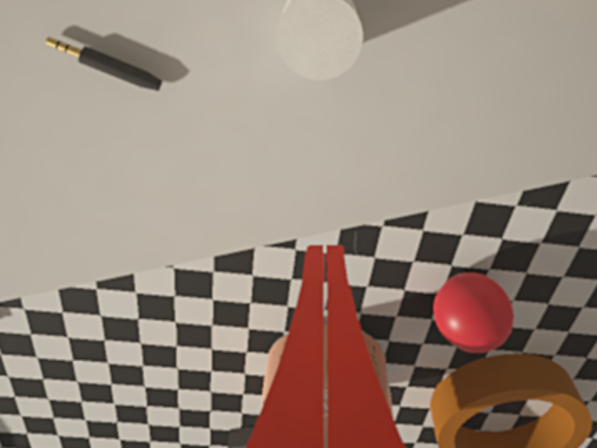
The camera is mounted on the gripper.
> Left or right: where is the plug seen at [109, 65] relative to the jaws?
left
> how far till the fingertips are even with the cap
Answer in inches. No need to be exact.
2 in
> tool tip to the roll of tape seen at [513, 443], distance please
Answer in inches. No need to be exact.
11 in
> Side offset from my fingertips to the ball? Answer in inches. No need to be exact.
right: 3 in
